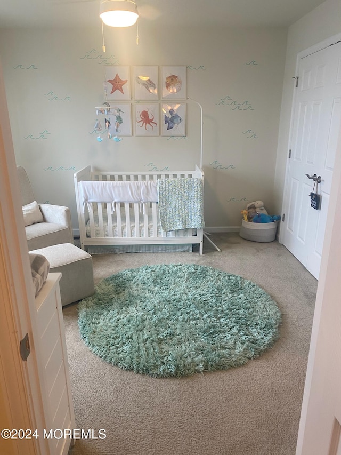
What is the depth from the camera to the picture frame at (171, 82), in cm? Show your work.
Edge pixels: (173, 65), (173, 99)
Real size across the line of sight ≈ 38.7 cm
Size in pixels = 99 − 65 = 34 px
Focal length ≈ 330 px
Depth = focal length × real size / size in pixels = 330 × 38.7 / 34 = 375.6 cm
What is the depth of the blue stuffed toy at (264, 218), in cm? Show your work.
Edge pixels: (252, 218), (280, 218)
Real size across the line of sight ≈ 32.1 cm
Size in pixels = 280 − 252 = 28 px
Depth = focal length × real size / size in pixels = 330 × 32.1 / 28 = 378.3 cm
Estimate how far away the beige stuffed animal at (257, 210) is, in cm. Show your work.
Edge pixels: (247, 219), (266, 211)
Real size across the line of sight ≈ 25.7 cm
Size in pixels = √((266 − 247)² + (219 − 211)²) = 21 px
Depth = focal length × real size / size in pixels = 330 × 25.7 / 21 = 403.9 cm
